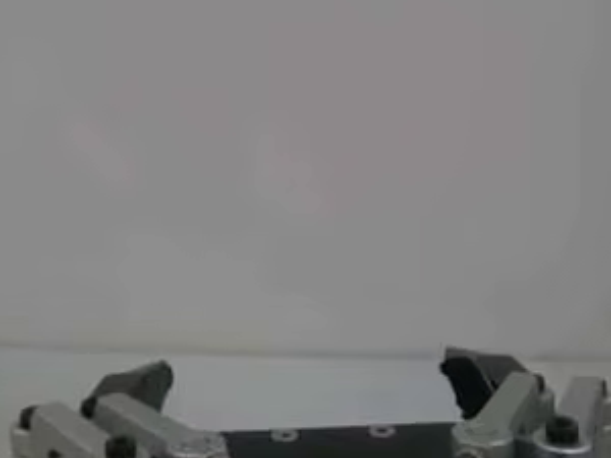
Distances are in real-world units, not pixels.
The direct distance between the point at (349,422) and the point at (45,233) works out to 31.1 cm.
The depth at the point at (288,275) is 57.8 cm.
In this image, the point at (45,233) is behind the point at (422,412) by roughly 8.7 cm.
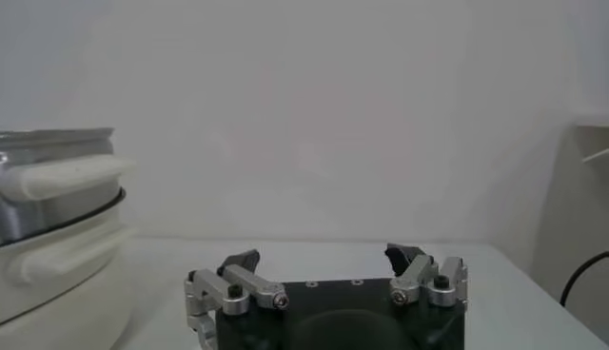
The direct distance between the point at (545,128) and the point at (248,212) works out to 51.7 cm.
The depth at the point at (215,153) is 56.8 cm.
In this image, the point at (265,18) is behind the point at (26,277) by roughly 28.0 cm.
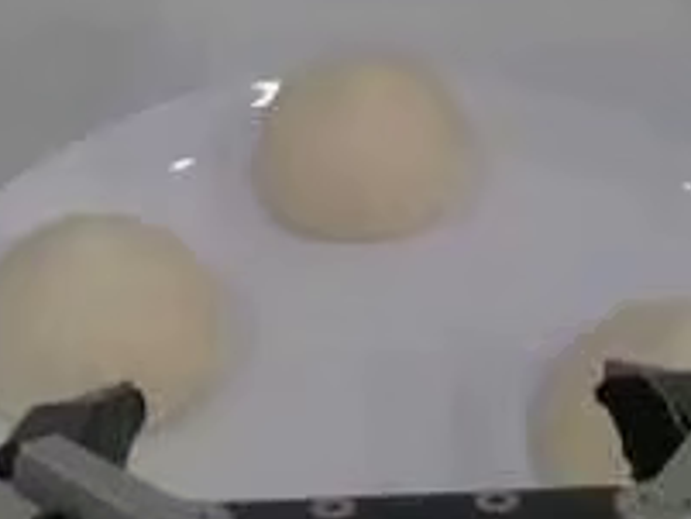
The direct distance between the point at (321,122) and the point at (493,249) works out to 8.1 cm.
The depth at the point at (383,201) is 43.2 cm.
